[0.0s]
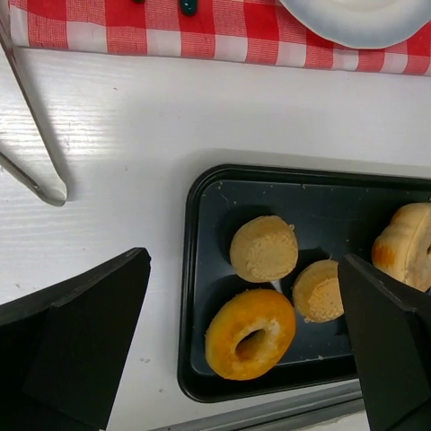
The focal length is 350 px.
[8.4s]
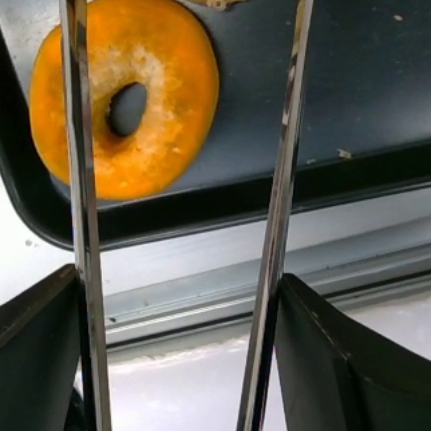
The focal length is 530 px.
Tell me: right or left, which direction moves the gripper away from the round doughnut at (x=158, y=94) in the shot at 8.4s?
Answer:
right
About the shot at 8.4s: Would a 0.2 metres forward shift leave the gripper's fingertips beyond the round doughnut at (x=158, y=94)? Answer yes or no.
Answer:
yes
